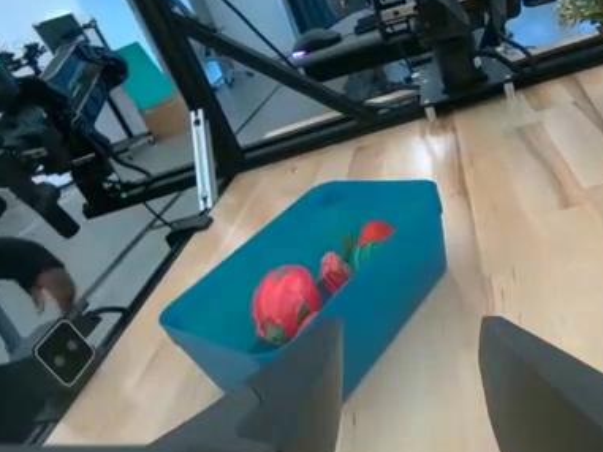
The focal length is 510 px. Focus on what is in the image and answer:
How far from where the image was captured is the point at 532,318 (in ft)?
0.99

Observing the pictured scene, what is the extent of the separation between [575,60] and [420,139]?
0.764 feet

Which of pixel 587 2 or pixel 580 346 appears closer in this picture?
pixel 580 346

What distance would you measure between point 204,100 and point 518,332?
2.366 feet

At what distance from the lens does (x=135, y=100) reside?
214.24 inches

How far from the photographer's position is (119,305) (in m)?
0.60

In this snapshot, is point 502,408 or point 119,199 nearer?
point 502,408

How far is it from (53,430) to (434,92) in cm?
57.8

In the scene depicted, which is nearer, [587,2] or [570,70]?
[587,2]

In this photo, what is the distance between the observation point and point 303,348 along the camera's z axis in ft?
0.29

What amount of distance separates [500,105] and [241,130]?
1.467ft

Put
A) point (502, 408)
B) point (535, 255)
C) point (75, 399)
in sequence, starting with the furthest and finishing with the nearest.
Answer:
point (75, 399) → point (535, 255) → point (502, 408)

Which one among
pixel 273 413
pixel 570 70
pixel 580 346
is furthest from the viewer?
pixel 570 70

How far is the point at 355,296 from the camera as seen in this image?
30.5 centimetres

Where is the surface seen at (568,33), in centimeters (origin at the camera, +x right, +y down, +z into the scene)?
(39.5, -28.5, 71.7)

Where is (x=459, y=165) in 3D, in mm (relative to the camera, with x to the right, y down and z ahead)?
(168, -64, 527)

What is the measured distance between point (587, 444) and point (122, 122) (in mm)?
5779

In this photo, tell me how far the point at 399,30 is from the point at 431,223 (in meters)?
0.27

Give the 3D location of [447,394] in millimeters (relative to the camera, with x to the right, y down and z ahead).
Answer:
(84, 97, 282)

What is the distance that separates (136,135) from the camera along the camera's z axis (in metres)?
5.59

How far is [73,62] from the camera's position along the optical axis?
2.494 feet

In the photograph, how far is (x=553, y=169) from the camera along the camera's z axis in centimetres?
44.3

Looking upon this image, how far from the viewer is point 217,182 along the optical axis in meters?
0.78
